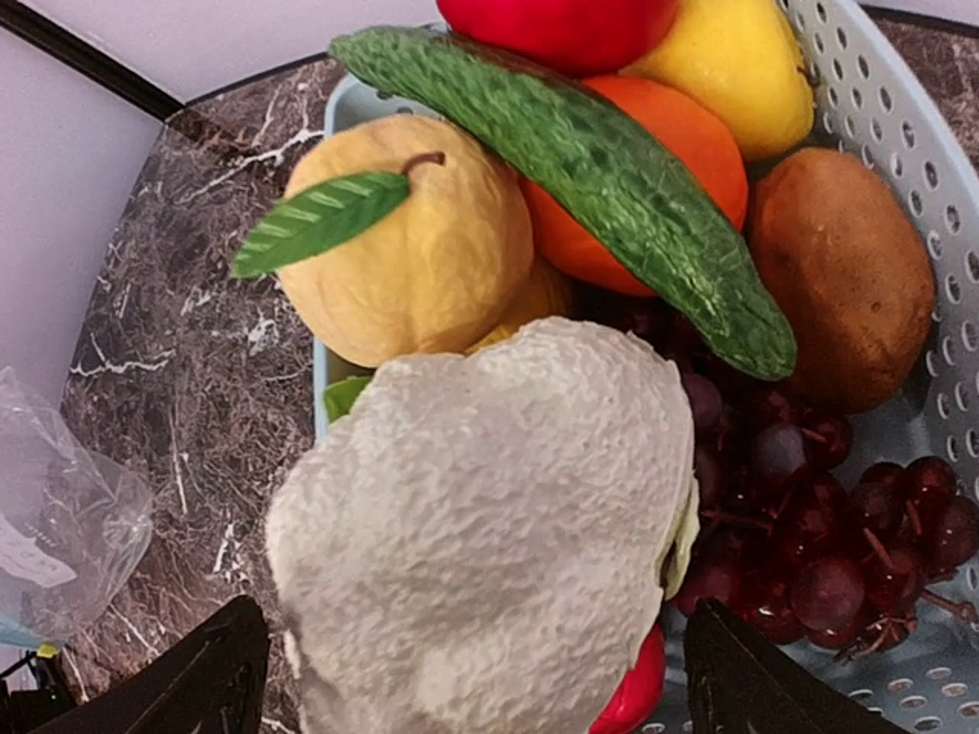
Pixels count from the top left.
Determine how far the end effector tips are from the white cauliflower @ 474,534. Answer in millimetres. 28 millimetres
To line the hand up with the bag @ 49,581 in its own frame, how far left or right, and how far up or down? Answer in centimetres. left by 23.8 centimetres, down by 11.0 centimetres
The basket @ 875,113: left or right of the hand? right
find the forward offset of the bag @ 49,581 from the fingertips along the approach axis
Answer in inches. 2.9 inches
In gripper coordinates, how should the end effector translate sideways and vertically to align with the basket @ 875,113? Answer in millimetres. right by 128 millimetres, up by 109 millimetres
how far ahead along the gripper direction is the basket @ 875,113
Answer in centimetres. 8.3 centimetres
